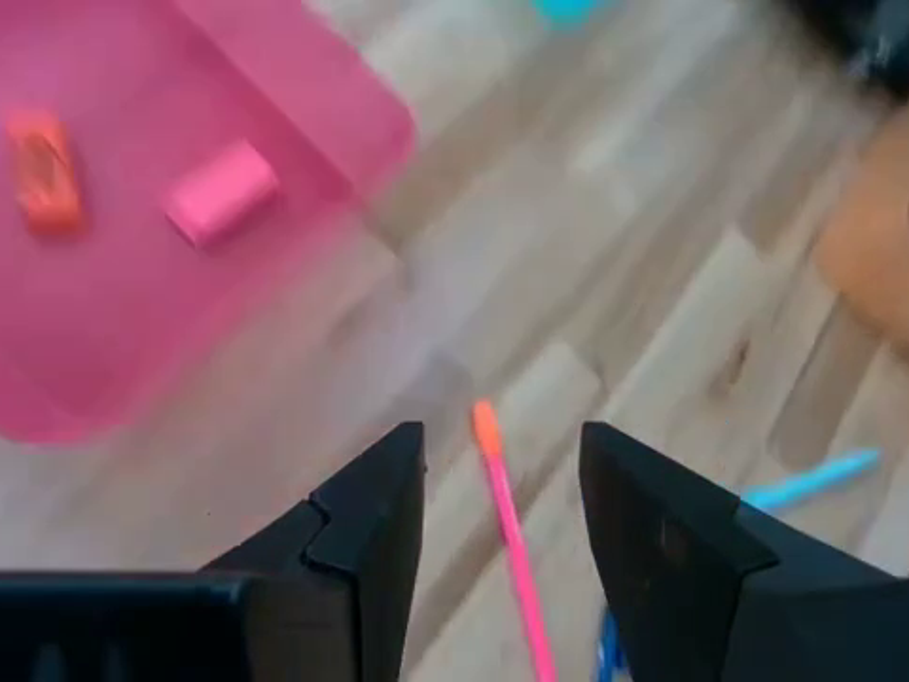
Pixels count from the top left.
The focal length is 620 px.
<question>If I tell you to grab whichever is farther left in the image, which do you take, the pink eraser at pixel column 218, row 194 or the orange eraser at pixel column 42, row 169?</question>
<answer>The orange eraser</answer>
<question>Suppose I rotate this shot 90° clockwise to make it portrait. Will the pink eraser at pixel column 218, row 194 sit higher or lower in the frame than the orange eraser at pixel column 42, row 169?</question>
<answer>Lower</answer>
